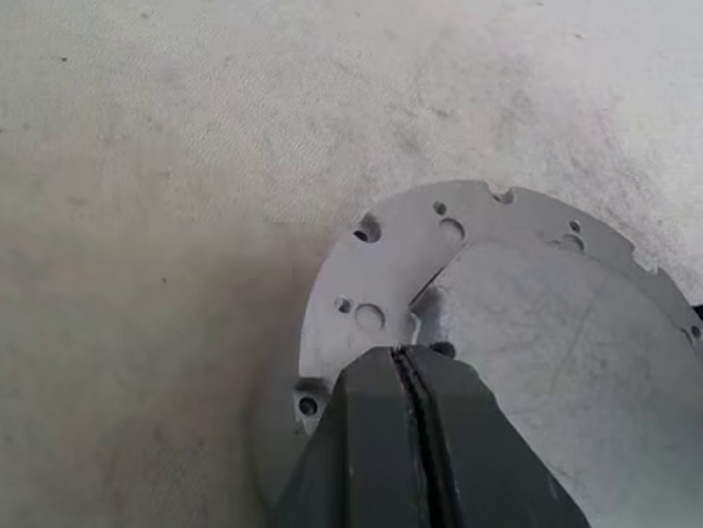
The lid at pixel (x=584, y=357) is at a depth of 135 mm.
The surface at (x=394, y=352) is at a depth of 101 mm.
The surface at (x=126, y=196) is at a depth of 138 mm.
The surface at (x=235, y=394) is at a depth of 120 mm.
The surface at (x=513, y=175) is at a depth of 217 mm.
